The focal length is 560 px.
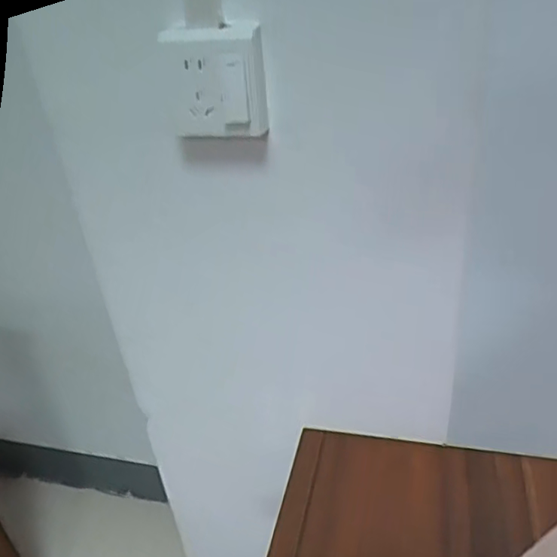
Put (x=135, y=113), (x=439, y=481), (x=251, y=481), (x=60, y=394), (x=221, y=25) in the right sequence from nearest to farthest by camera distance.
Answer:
(x=221, y=25), (x=135, y=113), (x=439, y=481), (x=251, y=481), (x=60, y=394)

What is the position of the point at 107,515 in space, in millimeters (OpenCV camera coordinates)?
(-483, 667, 1576)

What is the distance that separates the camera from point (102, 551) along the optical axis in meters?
1.51

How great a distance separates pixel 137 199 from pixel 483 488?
20.37 inches

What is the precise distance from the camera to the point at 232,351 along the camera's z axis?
773mm

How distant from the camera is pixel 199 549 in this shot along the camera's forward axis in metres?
0.92

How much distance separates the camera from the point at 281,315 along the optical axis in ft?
2.33

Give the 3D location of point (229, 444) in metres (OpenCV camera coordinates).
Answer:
(-0.075, 0.251, 0.847)

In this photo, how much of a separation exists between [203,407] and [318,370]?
199mm

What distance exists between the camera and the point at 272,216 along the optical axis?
60.1cm

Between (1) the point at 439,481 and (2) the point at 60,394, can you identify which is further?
(2) the point at 60,394

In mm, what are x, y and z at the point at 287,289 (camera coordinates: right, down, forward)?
(11, 13, 679)

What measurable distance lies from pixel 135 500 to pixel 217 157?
4.473 ft

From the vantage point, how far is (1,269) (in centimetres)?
141.3

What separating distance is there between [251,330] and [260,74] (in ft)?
1.16

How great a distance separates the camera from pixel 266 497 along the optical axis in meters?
0.86

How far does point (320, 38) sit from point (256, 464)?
0.61 metres

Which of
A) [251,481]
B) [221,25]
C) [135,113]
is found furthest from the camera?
[251,481]

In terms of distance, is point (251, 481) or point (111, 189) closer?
point (111, 189)

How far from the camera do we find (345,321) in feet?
2.25

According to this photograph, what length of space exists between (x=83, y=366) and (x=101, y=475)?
38.1 cm

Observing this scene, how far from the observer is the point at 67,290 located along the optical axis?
4.704 ft

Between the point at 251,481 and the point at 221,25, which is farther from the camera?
the point at 251,481
